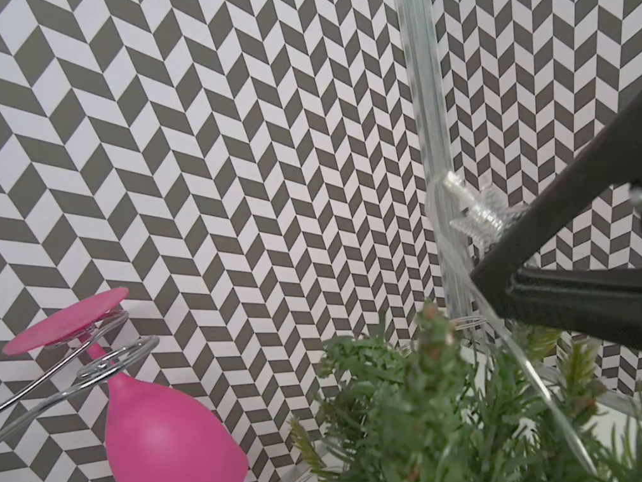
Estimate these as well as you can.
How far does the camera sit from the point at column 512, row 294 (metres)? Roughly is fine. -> around 0.12 m
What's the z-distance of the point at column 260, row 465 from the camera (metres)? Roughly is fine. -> around 0.57 m
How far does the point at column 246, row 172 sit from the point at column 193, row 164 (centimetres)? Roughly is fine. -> around 6 cm
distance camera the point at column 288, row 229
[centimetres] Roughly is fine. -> around 54 cm
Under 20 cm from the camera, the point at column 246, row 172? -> no
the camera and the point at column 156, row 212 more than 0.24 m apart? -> yes
